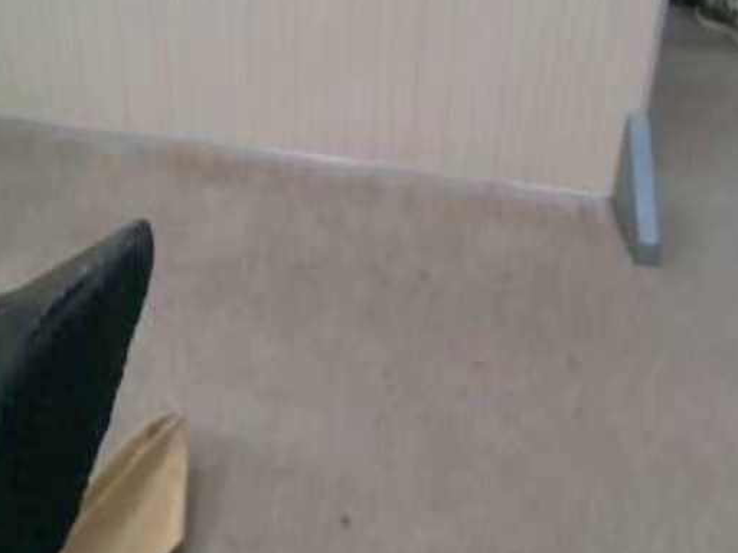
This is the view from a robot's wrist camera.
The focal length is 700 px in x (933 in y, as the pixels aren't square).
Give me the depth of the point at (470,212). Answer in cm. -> It's 96.9 cm away.
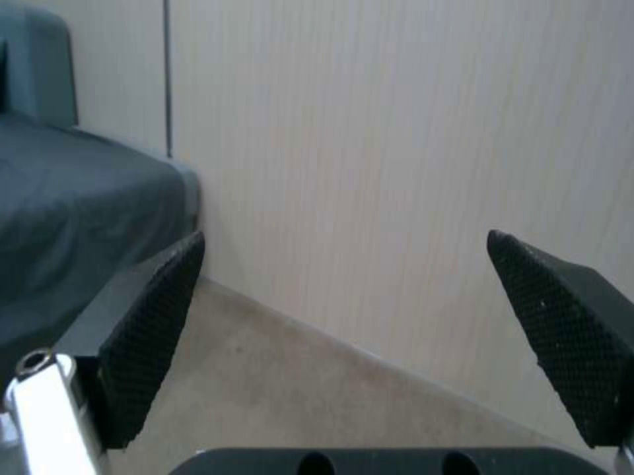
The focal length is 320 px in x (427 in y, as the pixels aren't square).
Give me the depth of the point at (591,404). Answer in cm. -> It's 7.8 cm away.
